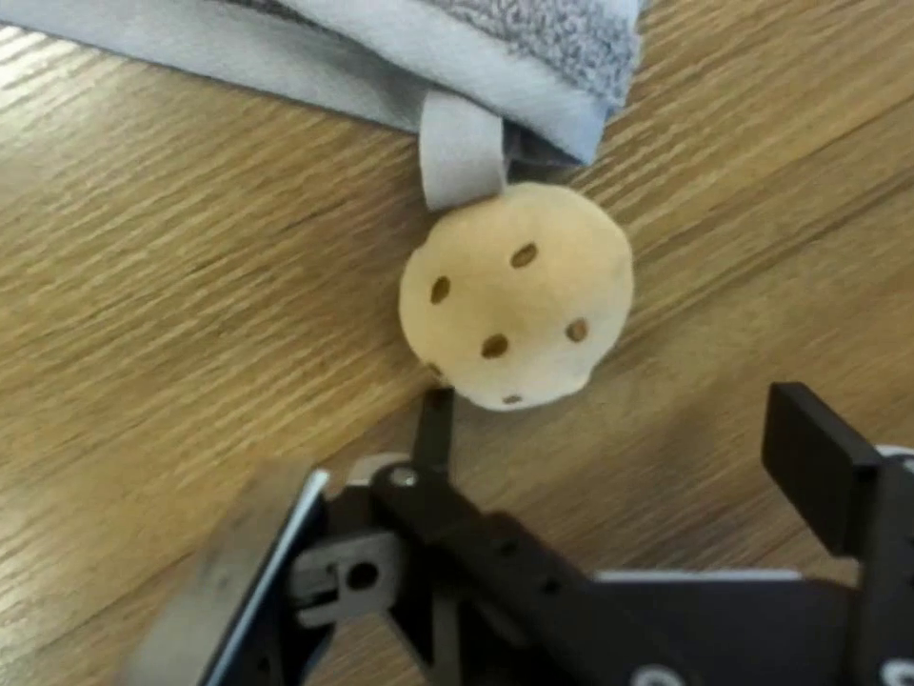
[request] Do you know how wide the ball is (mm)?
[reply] 48 mm
